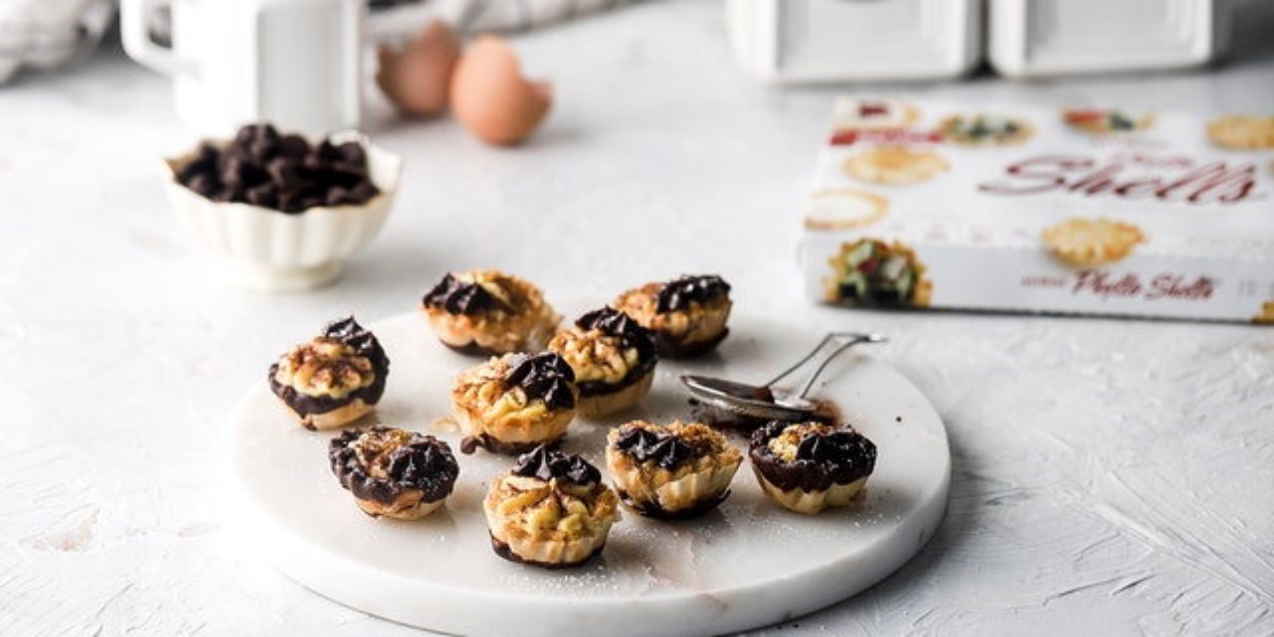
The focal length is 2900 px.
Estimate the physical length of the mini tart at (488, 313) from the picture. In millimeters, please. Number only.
47
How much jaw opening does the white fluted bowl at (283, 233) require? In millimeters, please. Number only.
71
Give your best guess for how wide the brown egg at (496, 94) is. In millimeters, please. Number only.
41
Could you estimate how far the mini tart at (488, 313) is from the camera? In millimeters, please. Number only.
989
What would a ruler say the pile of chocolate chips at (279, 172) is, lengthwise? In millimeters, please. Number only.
69
